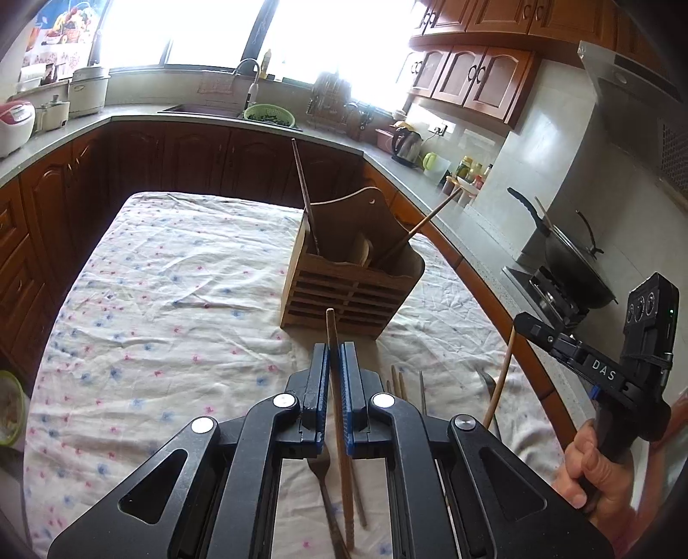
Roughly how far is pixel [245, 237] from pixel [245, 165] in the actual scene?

38.9 in

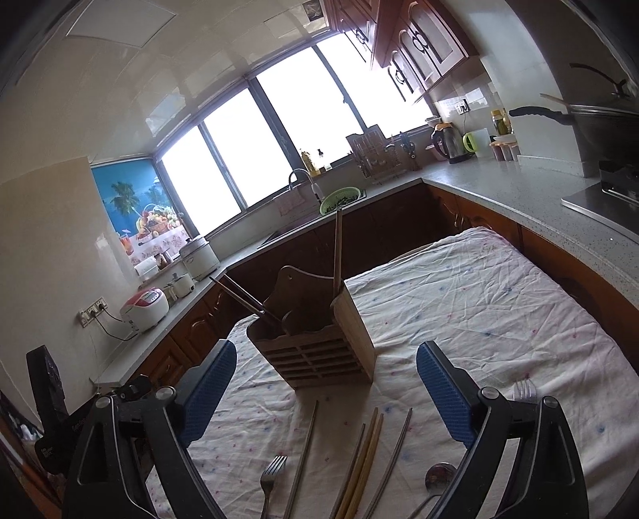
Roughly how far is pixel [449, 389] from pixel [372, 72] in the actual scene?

89.6 in

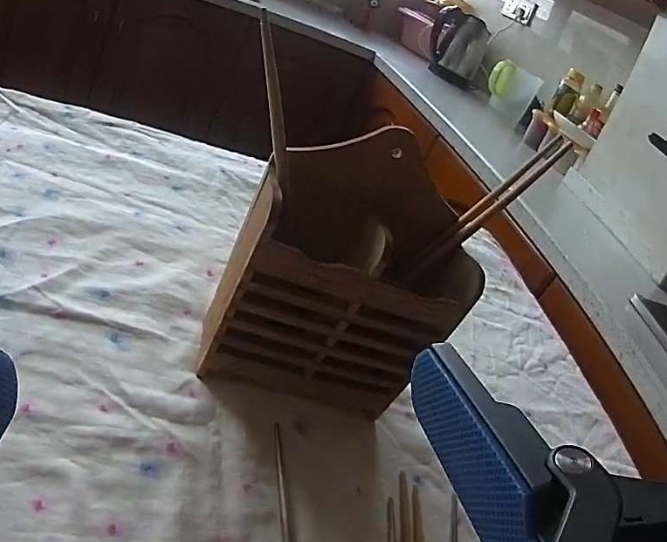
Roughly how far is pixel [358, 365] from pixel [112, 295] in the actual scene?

7.0 in

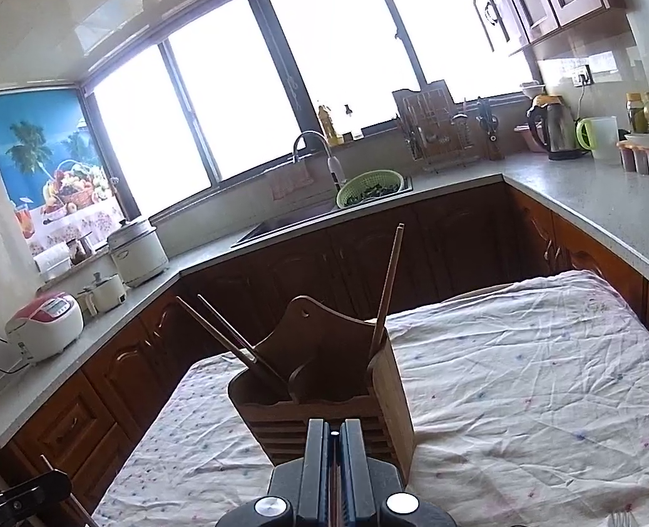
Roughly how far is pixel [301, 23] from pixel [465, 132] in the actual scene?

44.5 in

